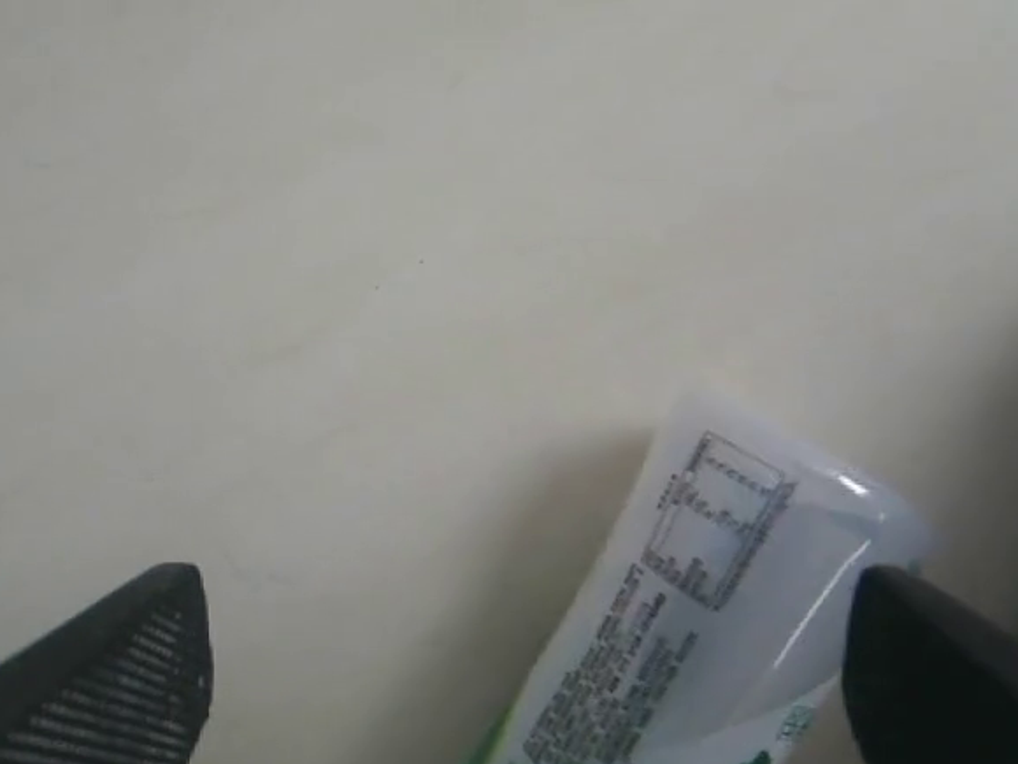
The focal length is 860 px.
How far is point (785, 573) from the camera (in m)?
0.18
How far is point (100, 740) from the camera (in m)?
0.09
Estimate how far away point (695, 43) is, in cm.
24.8
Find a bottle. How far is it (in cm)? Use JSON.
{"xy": [704, 648], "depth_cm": 18.2}
